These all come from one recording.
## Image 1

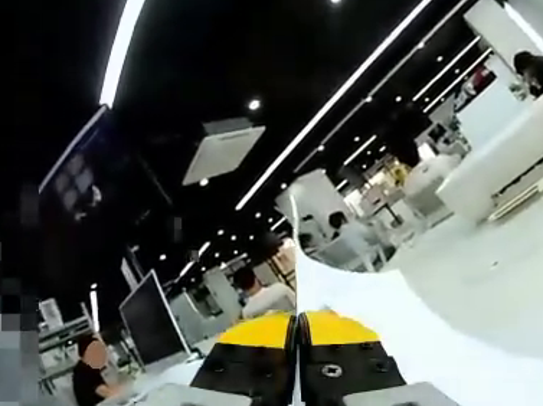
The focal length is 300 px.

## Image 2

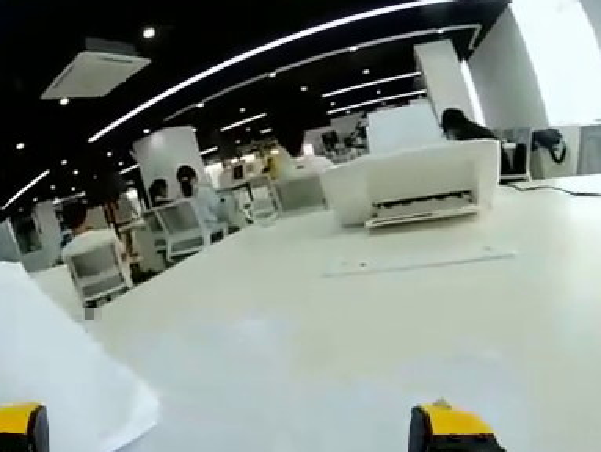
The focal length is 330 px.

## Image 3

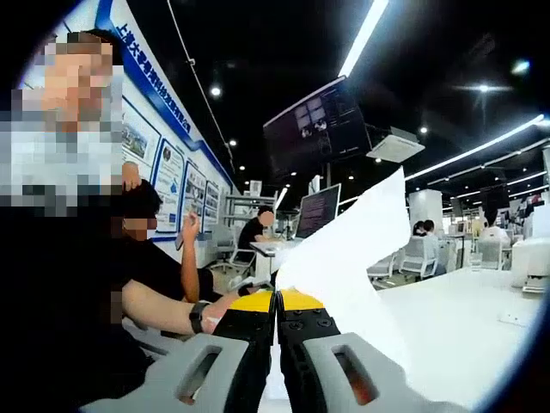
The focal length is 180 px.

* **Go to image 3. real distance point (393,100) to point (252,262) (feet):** 10.4
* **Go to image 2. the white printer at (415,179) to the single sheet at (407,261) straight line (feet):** 1.0
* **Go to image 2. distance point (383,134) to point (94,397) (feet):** 3.1
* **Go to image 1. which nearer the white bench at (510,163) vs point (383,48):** white bench at (510,163)
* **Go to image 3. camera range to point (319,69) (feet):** 5.8
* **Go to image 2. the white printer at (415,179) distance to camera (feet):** 2.3
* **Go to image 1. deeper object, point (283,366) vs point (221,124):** point (221,124)
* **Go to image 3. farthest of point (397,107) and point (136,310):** point (397,107)
